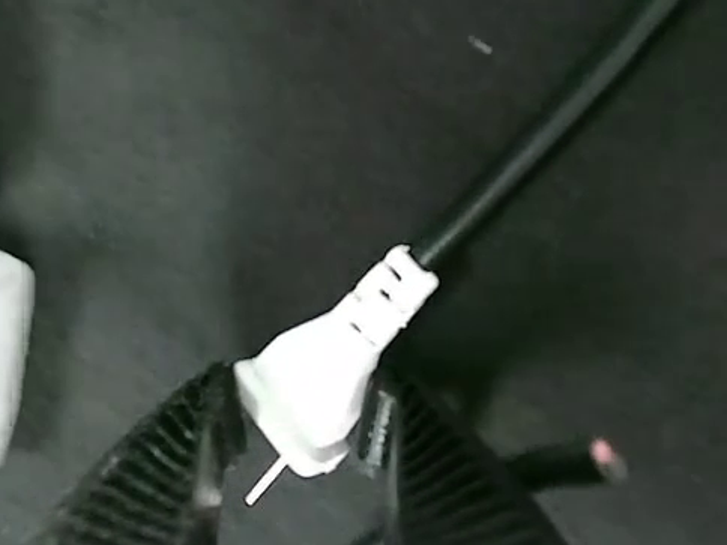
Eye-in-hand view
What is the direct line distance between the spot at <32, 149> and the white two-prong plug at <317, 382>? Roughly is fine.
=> Somewhere around 0.06 m.
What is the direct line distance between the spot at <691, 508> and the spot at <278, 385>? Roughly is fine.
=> Estimated: 0.07 m.
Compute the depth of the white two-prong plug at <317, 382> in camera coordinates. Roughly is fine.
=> The depth is 0.11 m.
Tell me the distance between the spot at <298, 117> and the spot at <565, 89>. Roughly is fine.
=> It's about 0.04 m.
